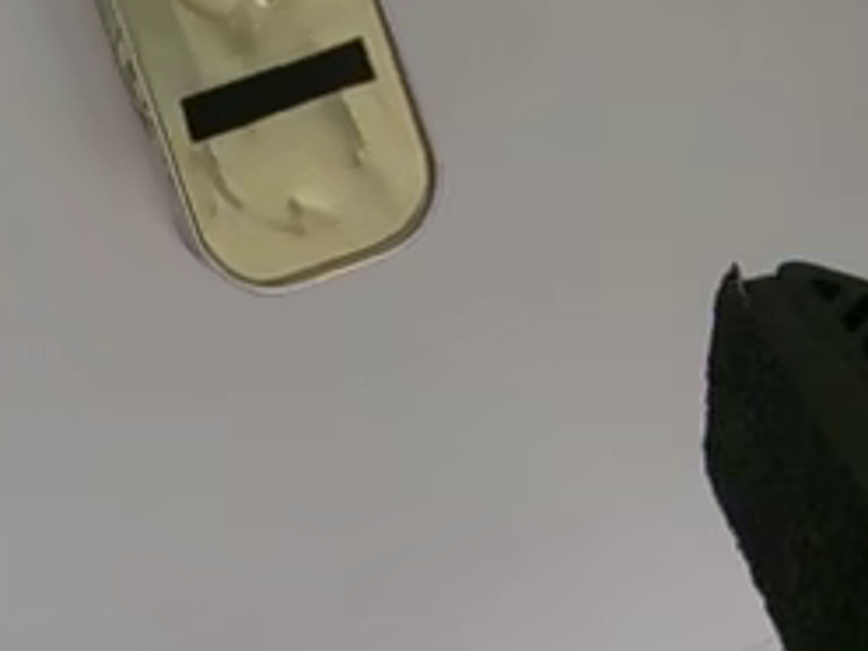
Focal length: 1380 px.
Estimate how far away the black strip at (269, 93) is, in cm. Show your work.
True size ≈ 4.1 cm
Opposite edges: (190, 122), (368, 59)
Apparent size = √((368 - 190)² + (122 - 59)²) = 189 px
Distance = focal length × true size / apparent size = 1380 × 4.1 / 189 = 29.9 cm
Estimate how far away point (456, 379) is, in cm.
35.4
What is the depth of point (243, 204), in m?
0.295
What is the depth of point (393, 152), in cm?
30.1
